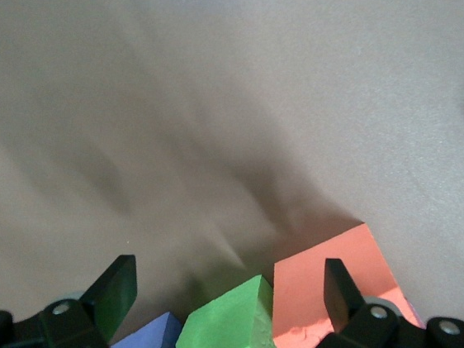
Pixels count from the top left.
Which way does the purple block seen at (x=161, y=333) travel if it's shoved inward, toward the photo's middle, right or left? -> Right.
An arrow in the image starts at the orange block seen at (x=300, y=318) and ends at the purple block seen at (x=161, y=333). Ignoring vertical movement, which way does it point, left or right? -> Left.
